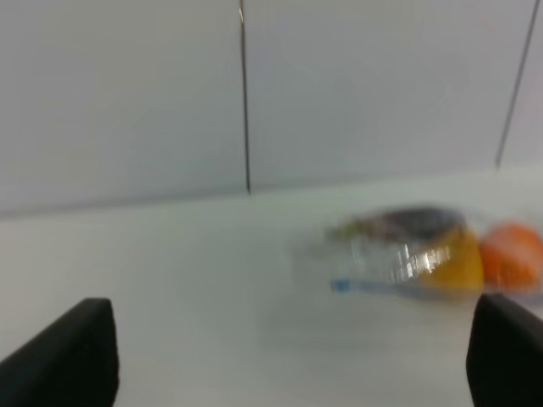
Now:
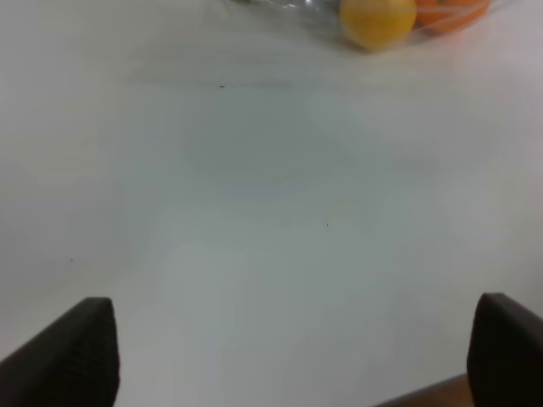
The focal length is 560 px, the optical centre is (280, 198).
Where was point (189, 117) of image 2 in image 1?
[294, 365]
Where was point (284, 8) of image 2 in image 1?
[373, 274]
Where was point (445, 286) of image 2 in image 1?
out of view
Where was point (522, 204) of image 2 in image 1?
out of view
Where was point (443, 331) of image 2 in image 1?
out of view
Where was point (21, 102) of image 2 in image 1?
[167, 345]
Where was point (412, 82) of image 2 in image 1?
hidden
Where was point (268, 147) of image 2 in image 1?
[358, 397]
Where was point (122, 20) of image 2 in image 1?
[246, 279]
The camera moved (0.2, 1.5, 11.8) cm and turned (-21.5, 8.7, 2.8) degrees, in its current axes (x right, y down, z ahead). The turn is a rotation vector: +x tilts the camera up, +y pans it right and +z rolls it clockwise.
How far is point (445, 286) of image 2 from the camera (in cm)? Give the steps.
Match in image 1: out of view, so can't triangulate
Depth ≈ 34.9 cm
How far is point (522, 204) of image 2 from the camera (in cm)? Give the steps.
Match in image 1: out of view, so can't triangulate
Depth ≈ 39.4 cm
